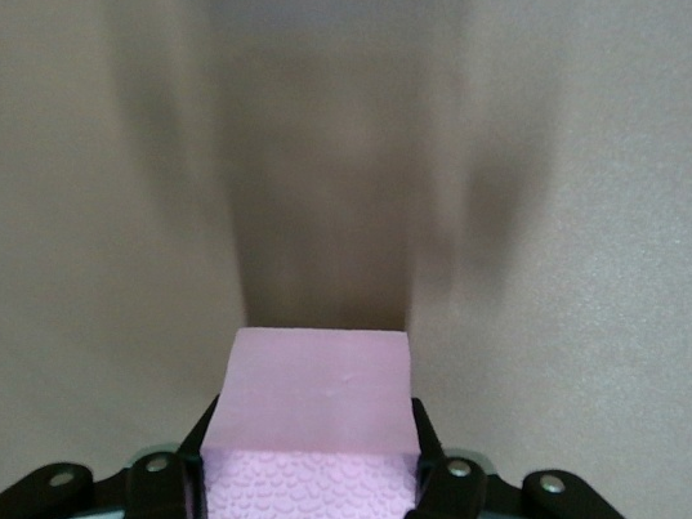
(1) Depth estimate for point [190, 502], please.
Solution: The estimated depth of point [190, 502] from the camera is 10.7 cm.
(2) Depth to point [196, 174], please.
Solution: Looking through the camera, point [196, 174] is about 18.3 cm away.
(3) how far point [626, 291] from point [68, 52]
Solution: A string stretched from point [626, 291] to point [68, 52] would measure 20.8 cm.
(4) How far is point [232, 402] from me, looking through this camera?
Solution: The distance between the lens and point [232, 402] is 14.5 cm.
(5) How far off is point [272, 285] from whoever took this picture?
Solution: Point [272, 285] appears at a camera distance of 19.3 cm.
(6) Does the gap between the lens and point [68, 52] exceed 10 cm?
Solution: Yes.
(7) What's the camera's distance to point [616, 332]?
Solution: From the lens, point [616, 332] is about 16.1 cm away.
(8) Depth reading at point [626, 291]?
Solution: The z-distance from the camera to point [626, 291] is 15.5 cm.
